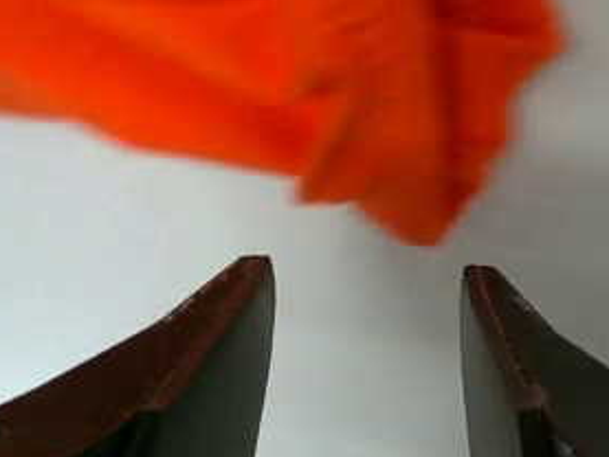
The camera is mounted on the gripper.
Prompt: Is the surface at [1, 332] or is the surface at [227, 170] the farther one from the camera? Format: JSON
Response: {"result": "surface at [1, 332]"}

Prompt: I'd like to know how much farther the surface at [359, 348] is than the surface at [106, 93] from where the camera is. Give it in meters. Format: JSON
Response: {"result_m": 0.034}

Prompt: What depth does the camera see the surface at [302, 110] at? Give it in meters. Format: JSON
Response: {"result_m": 0.164}

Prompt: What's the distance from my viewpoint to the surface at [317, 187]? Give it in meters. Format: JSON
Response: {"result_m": 0.169}

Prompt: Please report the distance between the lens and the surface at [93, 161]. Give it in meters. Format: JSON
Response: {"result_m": 0.204}

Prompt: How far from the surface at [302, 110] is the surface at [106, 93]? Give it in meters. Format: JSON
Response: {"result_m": 0.040}

